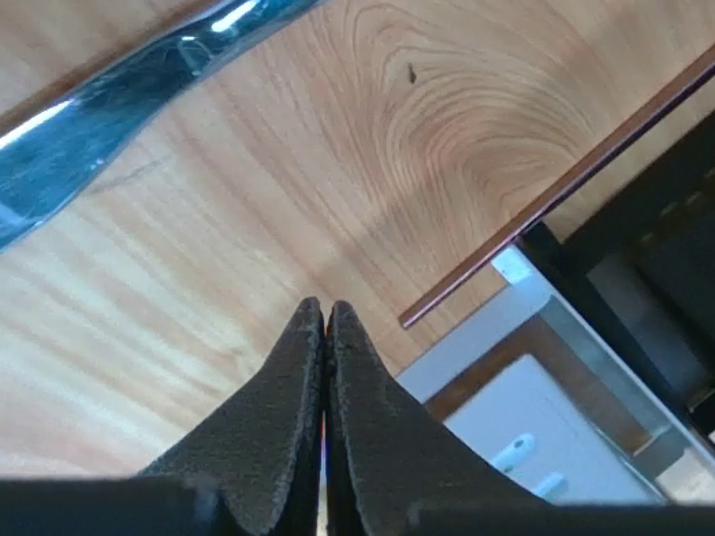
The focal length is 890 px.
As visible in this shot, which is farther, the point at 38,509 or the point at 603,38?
the point at 603,38

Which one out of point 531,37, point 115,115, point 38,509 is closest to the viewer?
point 38,509

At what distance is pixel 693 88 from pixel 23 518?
235mm

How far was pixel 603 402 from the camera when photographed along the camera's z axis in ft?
0.760

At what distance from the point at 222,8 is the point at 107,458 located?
0.128m

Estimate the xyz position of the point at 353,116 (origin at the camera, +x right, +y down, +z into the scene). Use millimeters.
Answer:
(-1, -34, 197)

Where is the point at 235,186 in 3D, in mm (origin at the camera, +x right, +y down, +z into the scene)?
(-27, -18, 196)

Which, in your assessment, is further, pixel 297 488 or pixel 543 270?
pixel 543 270

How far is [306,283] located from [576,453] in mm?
79

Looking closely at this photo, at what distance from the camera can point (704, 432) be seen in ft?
0.730

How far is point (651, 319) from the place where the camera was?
23.7 centimetres

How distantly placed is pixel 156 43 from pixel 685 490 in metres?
0.159

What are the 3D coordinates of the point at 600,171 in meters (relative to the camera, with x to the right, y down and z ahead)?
(0.068, -0.027, 0.249)

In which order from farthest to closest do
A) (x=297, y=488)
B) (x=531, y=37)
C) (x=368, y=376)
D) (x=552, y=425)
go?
(x=552, y=425) > (x=531, y=37) > (x=368, y=376) > (x=297, y=488)

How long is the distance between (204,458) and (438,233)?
15.9cm

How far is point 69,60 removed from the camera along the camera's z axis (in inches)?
6.26

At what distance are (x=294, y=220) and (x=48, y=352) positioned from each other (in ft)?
0.210

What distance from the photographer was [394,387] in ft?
0.346

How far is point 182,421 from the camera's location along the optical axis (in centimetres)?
23.9

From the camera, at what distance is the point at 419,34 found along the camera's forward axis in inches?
7.50

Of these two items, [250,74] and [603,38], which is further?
[603,38]

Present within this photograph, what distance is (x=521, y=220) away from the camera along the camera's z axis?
0.801 feet

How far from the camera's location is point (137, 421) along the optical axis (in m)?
0.231
